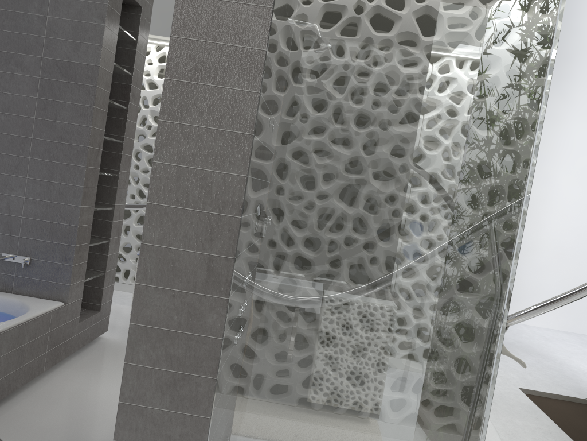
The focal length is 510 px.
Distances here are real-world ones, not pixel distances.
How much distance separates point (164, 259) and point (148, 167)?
16.3ft

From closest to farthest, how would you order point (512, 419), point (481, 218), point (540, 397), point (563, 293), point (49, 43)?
1. point (481, 218)
2. point (563, 293)
3. point (49, 43)
4. point (512, 419)
5. point (540, 397)

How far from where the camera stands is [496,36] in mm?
1568

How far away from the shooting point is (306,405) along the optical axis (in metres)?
1.65

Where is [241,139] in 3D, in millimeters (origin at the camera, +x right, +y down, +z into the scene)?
(-167, -258, 1618)

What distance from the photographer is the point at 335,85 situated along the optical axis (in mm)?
1598

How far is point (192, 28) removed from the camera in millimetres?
1608

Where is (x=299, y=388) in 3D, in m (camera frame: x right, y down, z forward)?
(0.02, 0.54, 1.65)

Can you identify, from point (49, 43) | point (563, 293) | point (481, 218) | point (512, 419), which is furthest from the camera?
point (512, 419)

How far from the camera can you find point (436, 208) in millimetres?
1602

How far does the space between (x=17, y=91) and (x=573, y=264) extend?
834 centimetres

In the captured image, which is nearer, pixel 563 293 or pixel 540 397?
pixel 563 293

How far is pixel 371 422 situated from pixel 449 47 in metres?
1.21

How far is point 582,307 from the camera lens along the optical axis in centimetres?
843

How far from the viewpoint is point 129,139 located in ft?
13.2

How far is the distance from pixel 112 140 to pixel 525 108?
10.1ft

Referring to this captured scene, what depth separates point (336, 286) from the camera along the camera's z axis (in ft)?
5.35

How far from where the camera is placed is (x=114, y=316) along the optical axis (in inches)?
191

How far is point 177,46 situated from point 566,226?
8357 millimetres

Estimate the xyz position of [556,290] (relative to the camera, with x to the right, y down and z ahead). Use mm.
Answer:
(4371, 1156, 8435)

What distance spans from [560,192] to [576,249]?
985 mm

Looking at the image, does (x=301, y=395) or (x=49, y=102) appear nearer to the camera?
(x=301, y=395)

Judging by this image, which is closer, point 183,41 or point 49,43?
point 183,41
